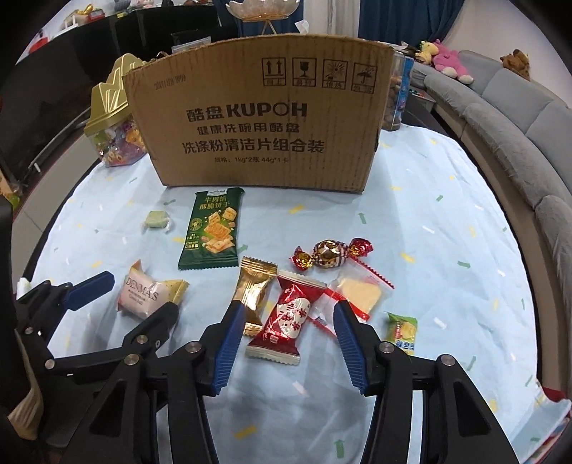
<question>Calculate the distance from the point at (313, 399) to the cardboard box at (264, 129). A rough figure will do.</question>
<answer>21 centimetres</answer>
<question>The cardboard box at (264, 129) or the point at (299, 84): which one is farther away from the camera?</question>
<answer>The cardboard box at (264, 129)</answer>
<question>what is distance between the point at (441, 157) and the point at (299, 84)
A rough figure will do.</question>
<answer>27 centimetres</answer>
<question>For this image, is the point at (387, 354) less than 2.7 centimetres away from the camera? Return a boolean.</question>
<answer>False</answer>
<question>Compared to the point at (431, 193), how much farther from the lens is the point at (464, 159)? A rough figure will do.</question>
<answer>5 centimetres</answer>
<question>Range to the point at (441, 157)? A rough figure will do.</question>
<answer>27 centimetres</answer>
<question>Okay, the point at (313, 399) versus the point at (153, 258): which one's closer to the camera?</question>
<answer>The point at (313, 399)</answer>
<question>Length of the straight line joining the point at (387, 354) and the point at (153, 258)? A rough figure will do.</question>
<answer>20 centimetres</answer>
